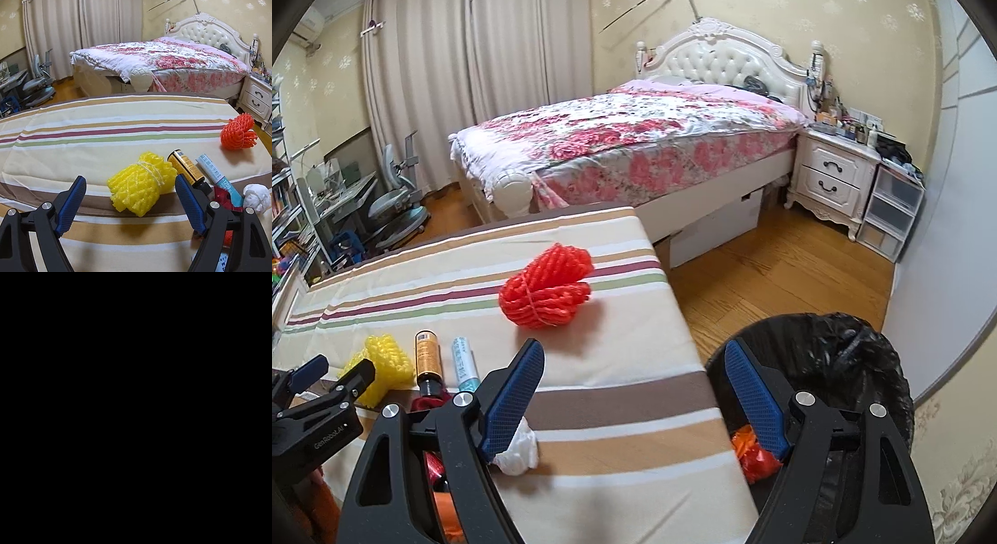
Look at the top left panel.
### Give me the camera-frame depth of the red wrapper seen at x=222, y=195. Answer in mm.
110 mm.

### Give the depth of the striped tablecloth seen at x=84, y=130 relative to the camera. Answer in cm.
Around 23.8 cm.

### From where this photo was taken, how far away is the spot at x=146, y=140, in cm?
The depth is 21.6 cm.

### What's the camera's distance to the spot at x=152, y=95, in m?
Roughly 0.333 m.

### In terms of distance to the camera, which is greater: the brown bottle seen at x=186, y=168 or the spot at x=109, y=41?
The spot at x=109, y=41.

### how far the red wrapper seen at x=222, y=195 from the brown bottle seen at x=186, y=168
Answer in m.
Straight line: 0.055 m.

